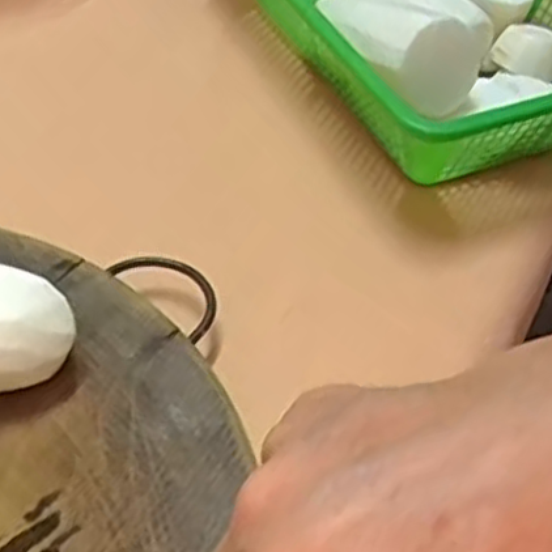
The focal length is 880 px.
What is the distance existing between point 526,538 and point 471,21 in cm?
46.5

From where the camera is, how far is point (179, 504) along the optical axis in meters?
0.331

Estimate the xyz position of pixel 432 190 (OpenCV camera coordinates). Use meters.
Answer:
(0.095, -0.052, 0.527)

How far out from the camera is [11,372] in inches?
13.40

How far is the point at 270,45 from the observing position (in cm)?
65.0

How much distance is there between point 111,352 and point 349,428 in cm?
18.1

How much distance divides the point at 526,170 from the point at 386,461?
1.245 feet

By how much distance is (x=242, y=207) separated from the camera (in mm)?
511

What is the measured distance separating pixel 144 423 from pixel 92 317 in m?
0.061

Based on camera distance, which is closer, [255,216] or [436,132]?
[436,132]

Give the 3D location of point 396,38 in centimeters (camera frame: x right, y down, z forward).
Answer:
(6.9, -13.6, 49.7)

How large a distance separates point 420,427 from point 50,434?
0.185 metres

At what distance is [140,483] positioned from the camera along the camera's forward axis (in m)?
0.336

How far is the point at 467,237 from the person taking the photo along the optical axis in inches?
19.64

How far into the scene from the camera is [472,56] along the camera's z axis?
1.678ft

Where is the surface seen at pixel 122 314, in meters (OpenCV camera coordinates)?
(-0.068, 0.017, 0.394)

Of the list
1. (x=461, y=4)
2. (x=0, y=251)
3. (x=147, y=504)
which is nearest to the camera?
(x=147, y=504)

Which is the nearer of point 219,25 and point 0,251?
point 0,251

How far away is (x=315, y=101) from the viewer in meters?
0.585

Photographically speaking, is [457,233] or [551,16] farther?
[551,16]

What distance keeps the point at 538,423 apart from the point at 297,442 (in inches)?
2.32

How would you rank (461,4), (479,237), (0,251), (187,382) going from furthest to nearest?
1. (461,4)
2. (479,237)
3. (0,251)
4. (187,382)

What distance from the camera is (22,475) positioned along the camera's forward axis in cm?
33.4
